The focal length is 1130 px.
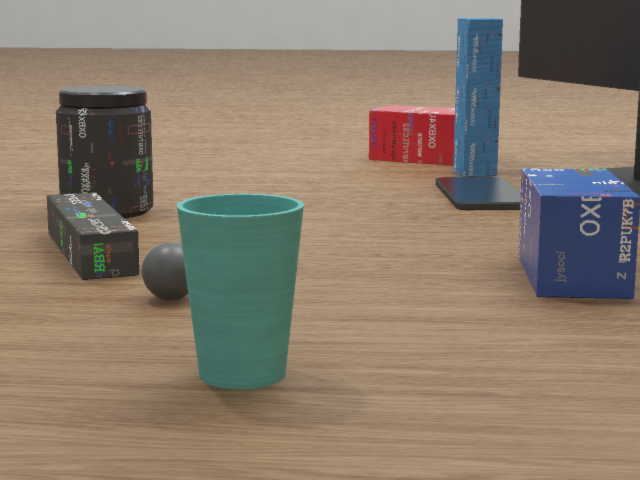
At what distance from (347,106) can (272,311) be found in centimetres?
159.6

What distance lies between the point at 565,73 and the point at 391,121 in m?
0.222

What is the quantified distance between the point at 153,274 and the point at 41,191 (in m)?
0.494

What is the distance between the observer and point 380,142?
144.4 centimetres

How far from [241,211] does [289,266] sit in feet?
0.189

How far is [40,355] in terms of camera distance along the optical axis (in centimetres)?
66.0

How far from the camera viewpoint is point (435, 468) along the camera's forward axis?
0.504 m

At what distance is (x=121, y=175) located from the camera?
1051 mm

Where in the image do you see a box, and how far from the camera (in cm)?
(578,233), 78.0 cm

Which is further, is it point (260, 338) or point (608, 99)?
point (608, 99)

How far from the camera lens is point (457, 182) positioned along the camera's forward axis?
48.42 inches

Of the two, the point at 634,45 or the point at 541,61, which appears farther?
the point at 541,61

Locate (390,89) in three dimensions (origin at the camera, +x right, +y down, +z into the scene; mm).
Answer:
(160, -342, 2565)

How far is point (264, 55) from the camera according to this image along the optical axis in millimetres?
4024

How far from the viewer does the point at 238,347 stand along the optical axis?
59.7cm

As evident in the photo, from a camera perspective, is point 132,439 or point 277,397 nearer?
point 132,439

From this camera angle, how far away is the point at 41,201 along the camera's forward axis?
1154mm

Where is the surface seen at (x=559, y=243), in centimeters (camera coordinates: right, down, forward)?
(16.6, 0.2, 78.2)
